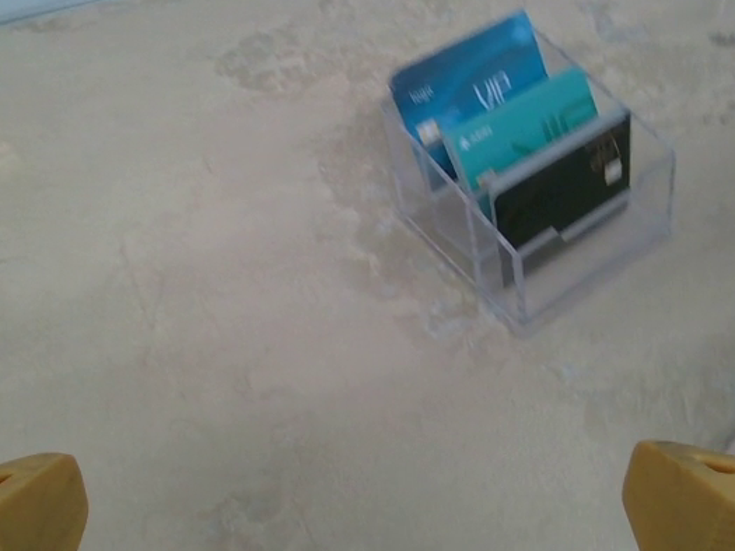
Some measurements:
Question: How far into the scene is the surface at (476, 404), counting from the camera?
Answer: 24.3 cm

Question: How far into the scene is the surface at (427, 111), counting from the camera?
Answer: 26.4 cm

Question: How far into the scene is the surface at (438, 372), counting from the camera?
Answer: 25.3 cm

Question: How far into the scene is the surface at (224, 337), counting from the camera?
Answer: 26.8 cm

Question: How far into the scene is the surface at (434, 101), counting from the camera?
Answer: 26.5 cm

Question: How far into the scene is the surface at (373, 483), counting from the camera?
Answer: 22.6 cm

